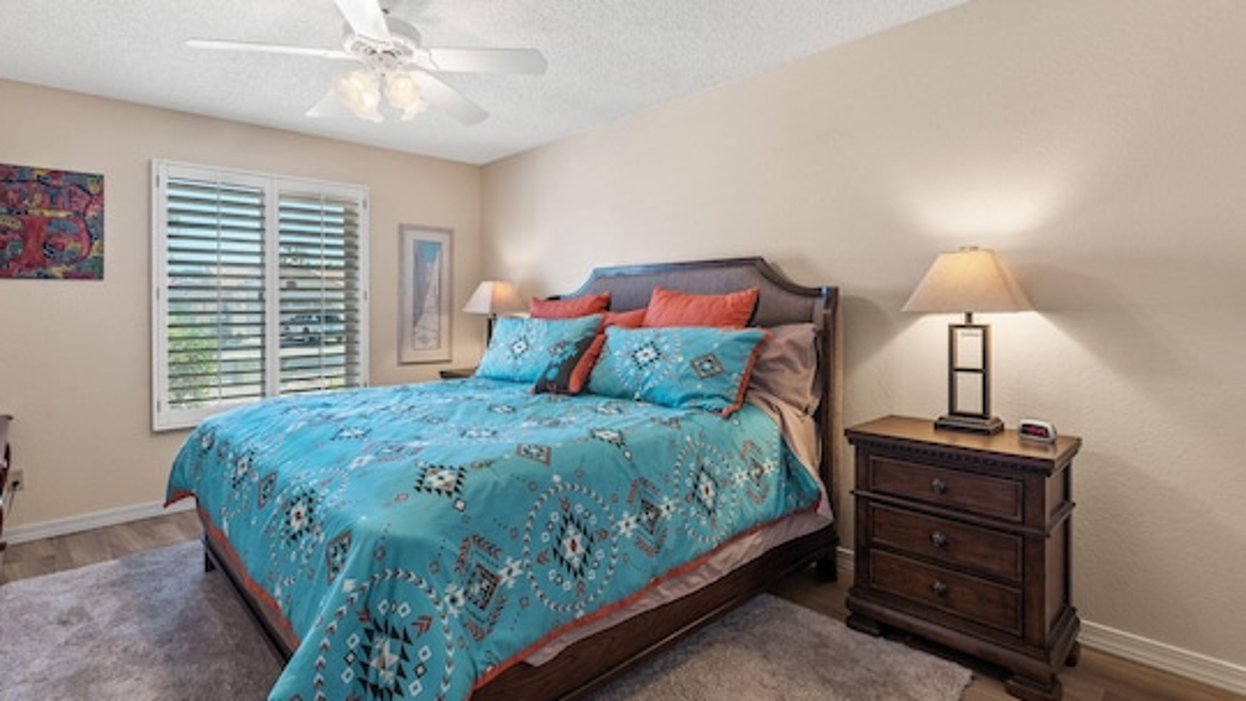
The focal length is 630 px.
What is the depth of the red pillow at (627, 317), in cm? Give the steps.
Opposite edges: (603, 320), (645, 315)
Real span ≈ 23.5 cm
Span in pixels = sqrt((645 - 603)^2 + (320 - 315)^2) = 42 px
Depth = focal length * real span / span in pixels = 630 * 23.5 / 42 = 352.5 cm
